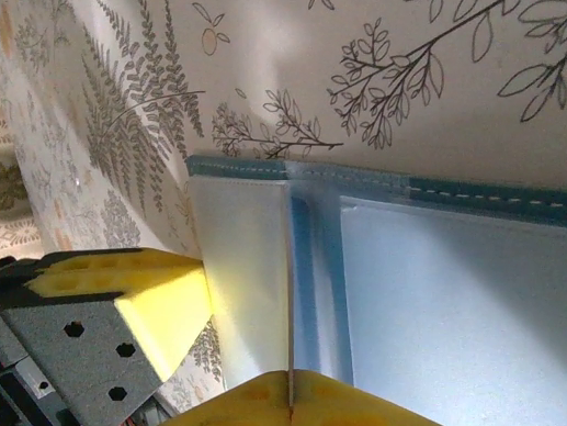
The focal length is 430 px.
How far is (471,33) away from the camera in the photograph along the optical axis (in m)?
0.073

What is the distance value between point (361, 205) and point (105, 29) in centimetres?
16.2

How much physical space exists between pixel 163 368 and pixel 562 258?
0.401 ft

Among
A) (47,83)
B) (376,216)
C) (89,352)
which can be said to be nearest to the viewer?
(376,216)

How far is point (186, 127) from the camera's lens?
0.528 ft

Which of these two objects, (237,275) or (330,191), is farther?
(237,275)

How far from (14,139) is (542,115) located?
56.8 cm

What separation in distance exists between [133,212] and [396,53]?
0.609 feet

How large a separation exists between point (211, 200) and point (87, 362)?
0.068 meters

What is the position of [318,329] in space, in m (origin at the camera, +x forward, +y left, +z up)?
(0.123, -0.010, -0.034)

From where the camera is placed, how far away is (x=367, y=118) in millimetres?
95

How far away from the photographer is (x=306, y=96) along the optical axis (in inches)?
4.24

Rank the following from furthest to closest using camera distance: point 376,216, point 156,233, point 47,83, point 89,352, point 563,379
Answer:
point 47,83, point 156,233, point 89,352, point 376,216, point 563,379

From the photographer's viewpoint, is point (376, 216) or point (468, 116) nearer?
point (468, 116)

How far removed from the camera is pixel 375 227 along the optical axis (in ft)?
0.326

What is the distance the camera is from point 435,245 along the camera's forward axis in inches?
3.45

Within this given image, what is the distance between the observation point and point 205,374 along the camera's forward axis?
0.706 ft

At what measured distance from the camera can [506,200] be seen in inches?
2.94

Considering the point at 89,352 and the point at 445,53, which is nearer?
the point at 445,53

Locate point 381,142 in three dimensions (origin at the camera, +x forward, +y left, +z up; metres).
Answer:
(0.093, -0.021, 0.015)

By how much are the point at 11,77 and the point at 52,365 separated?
1.249 feet

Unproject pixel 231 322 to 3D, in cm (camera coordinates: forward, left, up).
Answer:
(16.3, 2.0, -4.2)

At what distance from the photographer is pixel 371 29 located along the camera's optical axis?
8.8 centimetres
